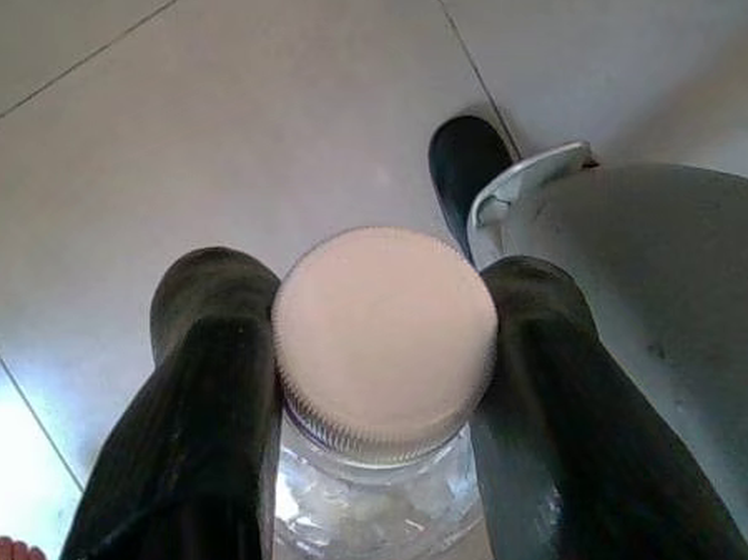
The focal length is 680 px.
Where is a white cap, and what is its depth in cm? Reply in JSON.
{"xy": [384, 319], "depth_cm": 8.2}
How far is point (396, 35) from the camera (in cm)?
59.0
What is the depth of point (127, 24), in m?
0.62
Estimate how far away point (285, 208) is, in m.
0.63
